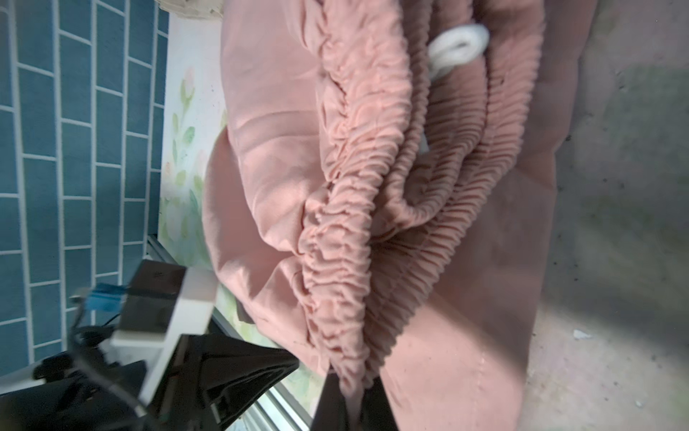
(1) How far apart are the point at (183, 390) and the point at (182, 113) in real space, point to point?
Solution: It comes to 41.6 cm.
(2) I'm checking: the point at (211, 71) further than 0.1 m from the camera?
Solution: yes
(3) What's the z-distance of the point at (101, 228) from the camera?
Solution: Roughly 48.8 cm from the viewpoint.
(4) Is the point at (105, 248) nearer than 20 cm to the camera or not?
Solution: no
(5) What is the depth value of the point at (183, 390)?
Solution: 15.1 cm or so.
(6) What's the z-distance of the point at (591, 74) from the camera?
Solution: Maybe 11.4 cm.
